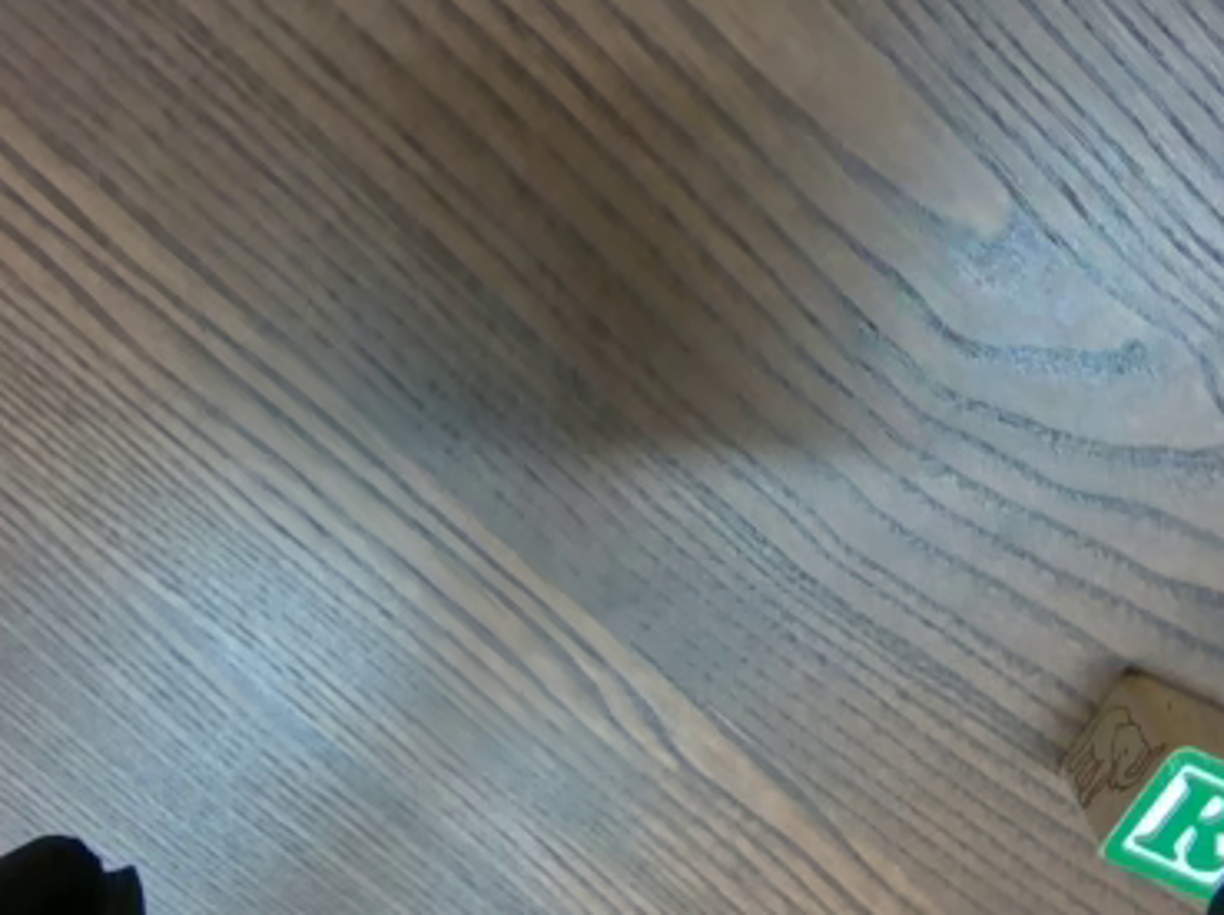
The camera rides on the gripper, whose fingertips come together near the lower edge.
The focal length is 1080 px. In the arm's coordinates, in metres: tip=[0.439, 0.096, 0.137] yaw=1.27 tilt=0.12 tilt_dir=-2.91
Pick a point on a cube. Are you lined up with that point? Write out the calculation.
Cube: pixel (1179, 790)
Going straight down, the gripper lands at: (674, 449)
Gap right in the image ~ 0.104 m
Gap up in the image ~ -0.058 m
Image right, in the arm's axes = (cos(yaw), sin(yaw)) = (cos(1.27), sin(1.27)) = (0.296, 0.955)
Image up, in the arm's axes = (-sin(yaw), cos(yaw)) = (-0.955, 0.296)
Move = gap right * image right + gap up * image up = 0.104 * (0.296, 0.955) + (-0.058) * (-0.955, 0.296) = (0.086, 0.082) m
Target = tip + move = (0.439, 0.096) + (0.086, 0.082) = (0.525, 0.178) m
Distance to move = sqrt(0.086**2 + 0.082**2) = 0.119 m
Lined up (within 0.02 m)? 0.119 >= 0.02, so no
